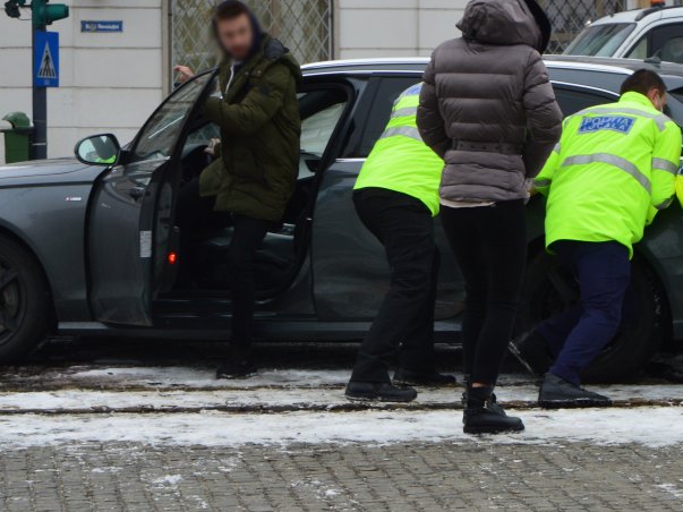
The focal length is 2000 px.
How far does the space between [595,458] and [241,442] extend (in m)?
1.35

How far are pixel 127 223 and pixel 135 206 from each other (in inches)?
3.9

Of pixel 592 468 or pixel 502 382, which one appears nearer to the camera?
pixel 592 468

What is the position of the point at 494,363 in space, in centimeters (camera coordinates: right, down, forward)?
(59, 41, 767)

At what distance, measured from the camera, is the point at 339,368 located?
397 inches

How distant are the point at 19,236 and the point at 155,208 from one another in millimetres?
906

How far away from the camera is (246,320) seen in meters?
9.40

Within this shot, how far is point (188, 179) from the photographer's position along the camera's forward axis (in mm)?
9843

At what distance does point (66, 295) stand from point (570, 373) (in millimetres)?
2715

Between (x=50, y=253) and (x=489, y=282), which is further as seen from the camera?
(x=50, y=253)

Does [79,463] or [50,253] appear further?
[50,253]

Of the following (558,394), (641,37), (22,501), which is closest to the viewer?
(22,501)

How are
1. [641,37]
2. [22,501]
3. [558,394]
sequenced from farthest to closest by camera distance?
[641,37]
[558,394]
[22,501]

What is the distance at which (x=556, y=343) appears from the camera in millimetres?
9092

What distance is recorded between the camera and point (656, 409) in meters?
8.35

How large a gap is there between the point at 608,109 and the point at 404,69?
1.29m

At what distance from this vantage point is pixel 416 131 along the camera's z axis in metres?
8.67

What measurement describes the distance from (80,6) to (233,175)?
17242 millimetres

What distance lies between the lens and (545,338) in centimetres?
911

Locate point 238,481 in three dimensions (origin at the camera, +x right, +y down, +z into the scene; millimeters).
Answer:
(-349, 766, 6830)

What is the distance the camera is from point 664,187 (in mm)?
8882

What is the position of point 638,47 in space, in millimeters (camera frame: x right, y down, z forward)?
(2407, -1695, 16077)

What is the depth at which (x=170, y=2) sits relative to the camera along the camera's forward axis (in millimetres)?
26242
